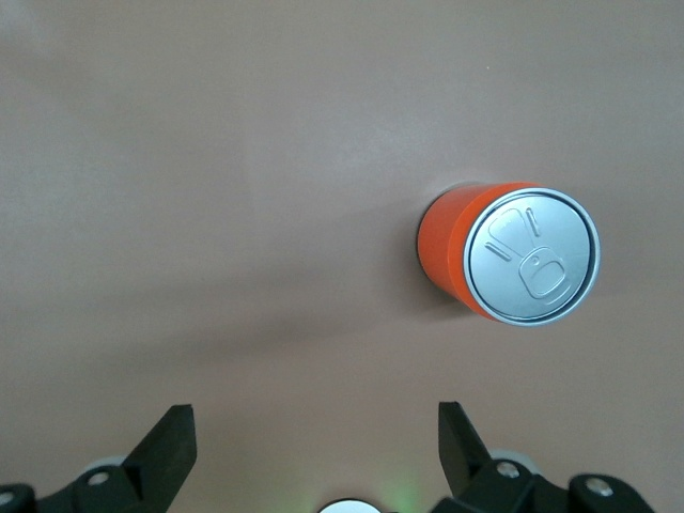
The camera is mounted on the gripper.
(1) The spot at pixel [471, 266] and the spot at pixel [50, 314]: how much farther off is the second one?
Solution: about 0.189 metres
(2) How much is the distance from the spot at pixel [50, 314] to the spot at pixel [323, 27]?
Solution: about 0.634 metres
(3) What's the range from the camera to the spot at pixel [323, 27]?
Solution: about 0.623 metres
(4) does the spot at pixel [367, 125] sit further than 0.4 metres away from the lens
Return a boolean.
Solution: true
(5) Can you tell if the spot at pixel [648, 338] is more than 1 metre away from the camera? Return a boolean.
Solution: false
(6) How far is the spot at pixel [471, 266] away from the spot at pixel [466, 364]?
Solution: about 0.297 metres
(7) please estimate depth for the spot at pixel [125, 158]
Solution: about 0.641 metres
